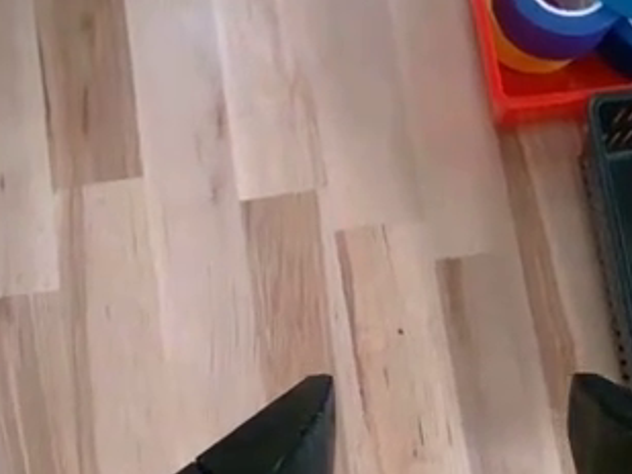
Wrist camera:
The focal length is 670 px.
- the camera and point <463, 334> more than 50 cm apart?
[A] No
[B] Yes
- A
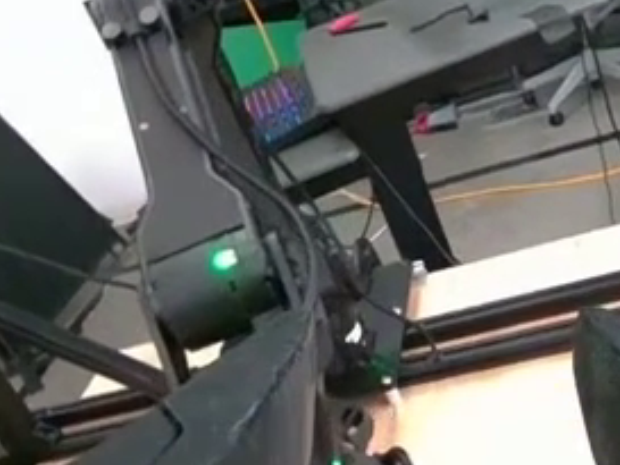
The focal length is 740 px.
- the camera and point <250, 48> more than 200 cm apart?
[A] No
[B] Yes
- B
